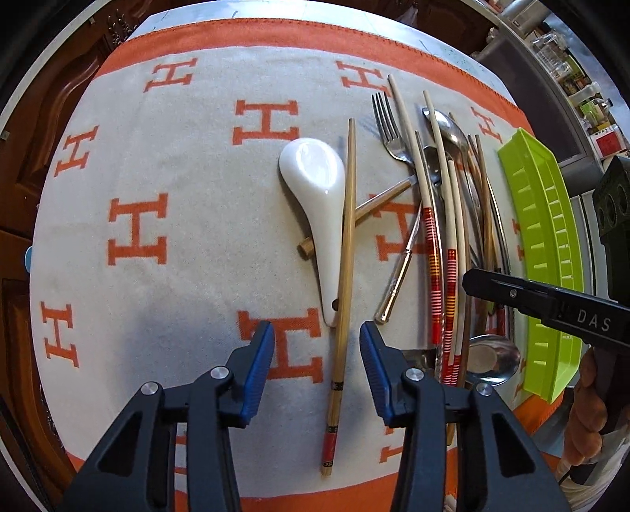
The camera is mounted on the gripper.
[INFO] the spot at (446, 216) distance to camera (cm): 15.5
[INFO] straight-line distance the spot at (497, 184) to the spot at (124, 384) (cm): 36.2
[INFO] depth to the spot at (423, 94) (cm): 18.2
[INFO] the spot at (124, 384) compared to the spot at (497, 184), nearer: spot at (124, 384)
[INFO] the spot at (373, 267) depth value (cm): 14.7
